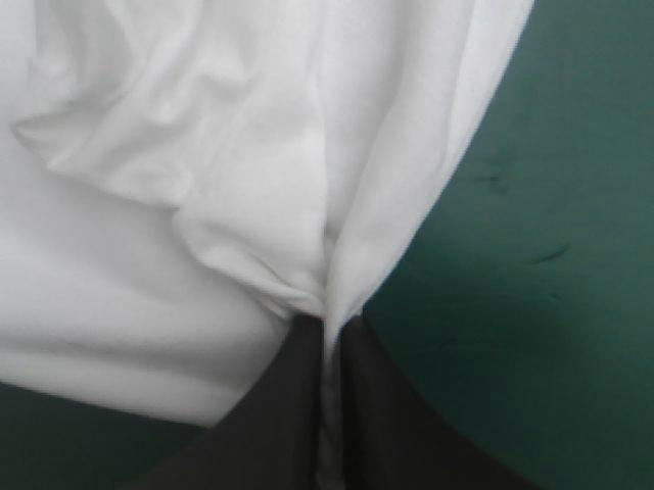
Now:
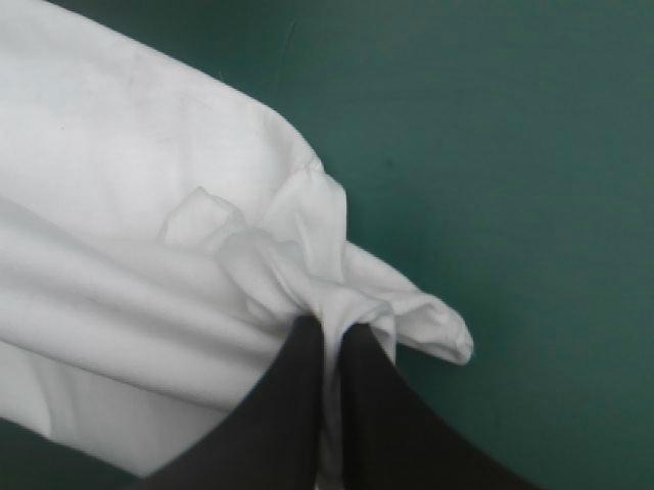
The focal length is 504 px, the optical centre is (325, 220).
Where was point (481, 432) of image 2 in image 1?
out of view
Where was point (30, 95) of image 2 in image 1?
out of view
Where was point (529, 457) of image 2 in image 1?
out of view
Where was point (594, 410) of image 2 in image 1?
out of view
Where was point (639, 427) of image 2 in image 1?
out of view
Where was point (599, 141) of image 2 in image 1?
out of view
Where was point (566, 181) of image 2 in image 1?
out of view
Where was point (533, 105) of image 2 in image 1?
out of view
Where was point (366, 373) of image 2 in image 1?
on the gripper
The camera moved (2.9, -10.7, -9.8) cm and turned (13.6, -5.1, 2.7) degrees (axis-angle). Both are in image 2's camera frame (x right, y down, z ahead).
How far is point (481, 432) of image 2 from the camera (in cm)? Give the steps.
Match in image 1: out of view, so can't triangulate
Estimated depth ≈ 19.0 cm
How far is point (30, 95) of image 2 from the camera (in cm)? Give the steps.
Match in image 1: out of view, so can't triangulate
Estimated depth ≈ 20.3 cm
